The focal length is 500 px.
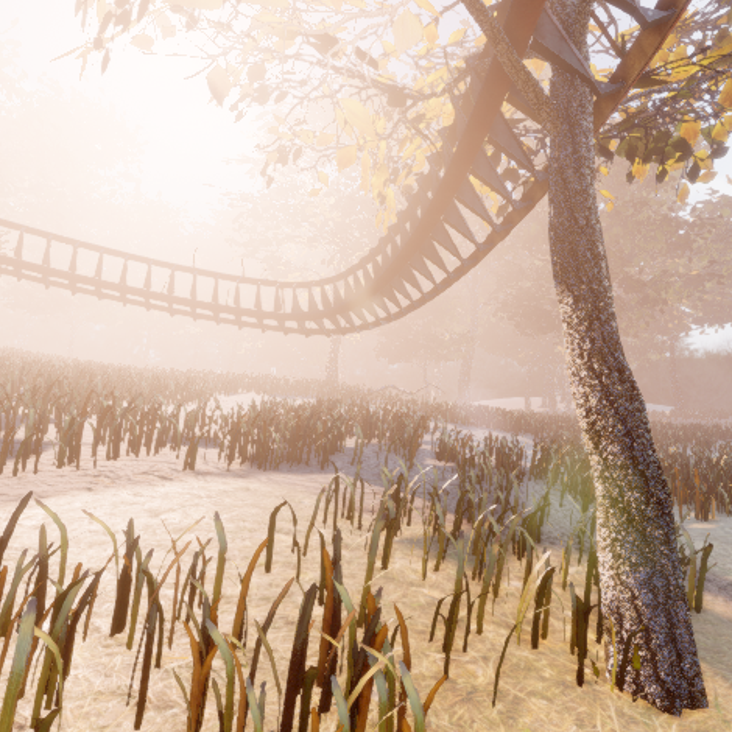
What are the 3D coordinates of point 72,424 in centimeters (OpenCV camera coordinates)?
(-525, 103, 965)

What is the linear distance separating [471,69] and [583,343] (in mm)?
4948

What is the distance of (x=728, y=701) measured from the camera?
4.45 meters

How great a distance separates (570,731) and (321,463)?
28.2ft

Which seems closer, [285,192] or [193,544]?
[193,544]

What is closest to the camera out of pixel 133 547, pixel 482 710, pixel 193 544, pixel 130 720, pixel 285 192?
pixel 130 720

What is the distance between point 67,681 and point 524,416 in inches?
1209

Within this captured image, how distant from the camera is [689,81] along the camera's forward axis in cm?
828

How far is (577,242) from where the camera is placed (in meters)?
5.20

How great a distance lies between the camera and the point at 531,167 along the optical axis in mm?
7179

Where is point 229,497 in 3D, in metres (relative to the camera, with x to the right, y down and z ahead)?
(-2.29, 2.24, 8.94)

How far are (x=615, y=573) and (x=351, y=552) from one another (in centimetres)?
364

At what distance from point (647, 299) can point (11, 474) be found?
4440cm

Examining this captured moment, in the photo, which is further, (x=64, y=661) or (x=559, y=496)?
(x=559, y=496)

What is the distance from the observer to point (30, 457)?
33.3ft

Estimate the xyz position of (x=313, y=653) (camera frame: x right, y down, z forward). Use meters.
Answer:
(-0.45, 2.61, 4.72)

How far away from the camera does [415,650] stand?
4.91m

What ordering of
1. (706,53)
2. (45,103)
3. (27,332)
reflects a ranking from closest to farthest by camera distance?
(706,53) → (45,103) → (27,332)

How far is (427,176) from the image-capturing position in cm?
1102

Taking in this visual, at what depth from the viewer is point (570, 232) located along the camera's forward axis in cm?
524

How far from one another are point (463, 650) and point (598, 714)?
1.28m

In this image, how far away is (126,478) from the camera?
368 inches

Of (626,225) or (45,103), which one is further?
(45,103)
